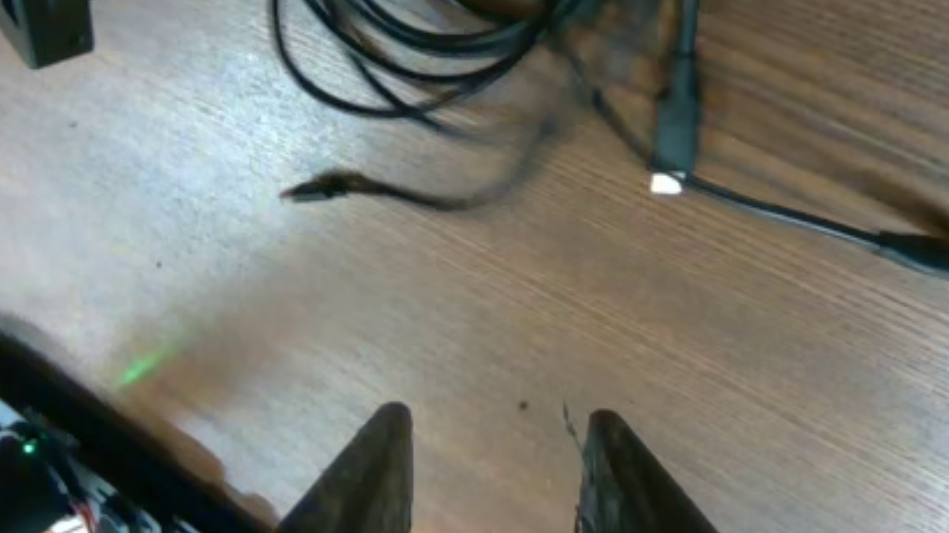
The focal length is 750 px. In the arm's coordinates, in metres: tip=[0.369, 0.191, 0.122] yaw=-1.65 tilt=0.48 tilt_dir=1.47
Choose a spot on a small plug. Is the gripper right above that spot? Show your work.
Small plug: at (677, 121)
Spot straight below the gripper: (732, 123)
Offset right in the image ≈ -0.015 m
Offset up in the image ≈ -0.001 m
Image right, in the arm's axes = (cos(yaw), sin(yaw)) = (cos(-1.65), sin(-1.65)) = (-0.079, -0.997)
Image up, in the arm's axes = (-sin(yaw), cos(yaw)) = (0.997, -0.079)
Move = offset right · image right + offset up · image up = -0.015 · (-0.079, -0.997) + (-0.001) · (0.997, -0.079) = (0.000, 0.015) m
New position = tip + move = (0.369, 0.191) + (0.000, 0.015) = (0.369, 0.206) m
Distance to move = √(0.000² + 0.015²) = 0.015 m
Lined up (within 0.02 m)? 0.015 < 0.02, so yes
